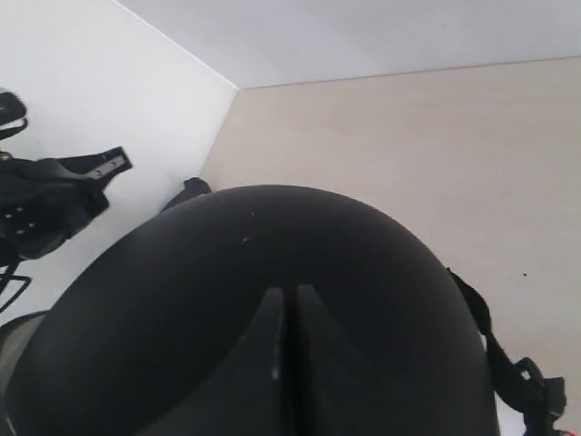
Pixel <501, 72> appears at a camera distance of 22.4 inches.
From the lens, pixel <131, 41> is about 35.4 inches away.
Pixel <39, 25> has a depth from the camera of 31.2 inches.
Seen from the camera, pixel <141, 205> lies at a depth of 36.9 inches.
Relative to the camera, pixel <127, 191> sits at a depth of 36.1 inches.
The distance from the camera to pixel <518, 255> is 18.1 inches.
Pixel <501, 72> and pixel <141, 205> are 27.8 inches apart.
